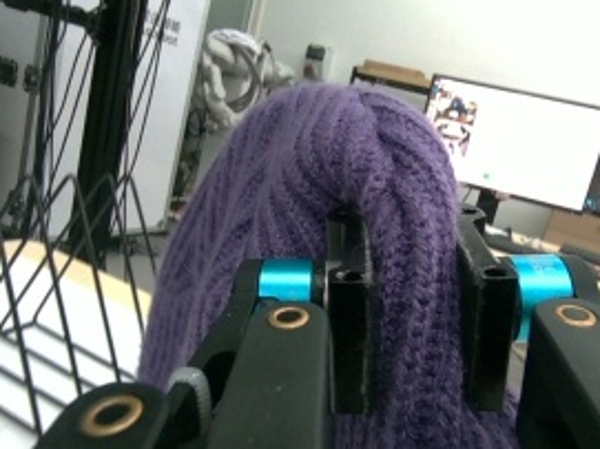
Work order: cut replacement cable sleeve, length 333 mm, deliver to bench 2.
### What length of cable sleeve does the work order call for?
333 mm

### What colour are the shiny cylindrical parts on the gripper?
They are bright blue.

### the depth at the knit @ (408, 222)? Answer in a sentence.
It's about 0.09 meters away.

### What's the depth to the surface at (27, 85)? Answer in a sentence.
It's 1.98 meters away.

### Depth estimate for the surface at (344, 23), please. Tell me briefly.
3.36 meters or so.

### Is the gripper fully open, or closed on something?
The gripper is closed on something between its jaws.

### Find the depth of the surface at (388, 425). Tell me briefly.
0.08 meters from the camera.

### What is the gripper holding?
A purple knitted item

